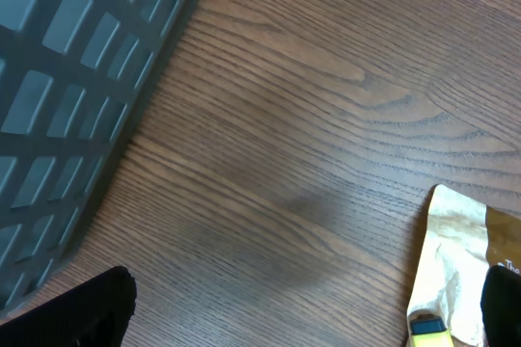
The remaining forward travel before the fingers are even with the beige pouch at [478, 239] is 4 in.
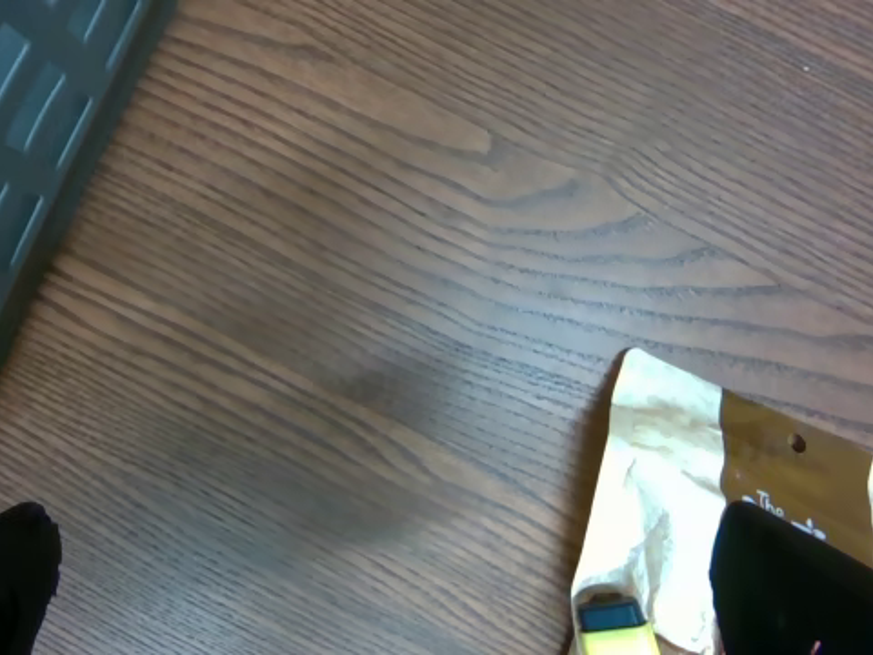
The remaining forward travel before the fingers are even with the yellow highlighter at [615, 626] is 3 in.
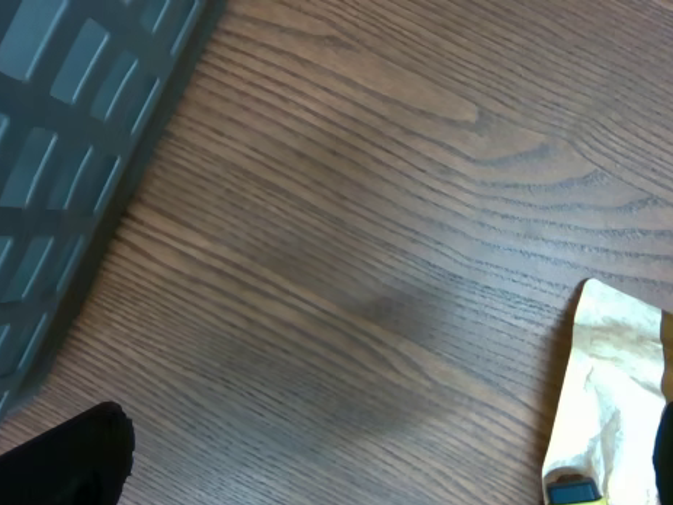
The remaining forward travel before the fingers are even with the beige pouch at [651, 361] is 4 in.
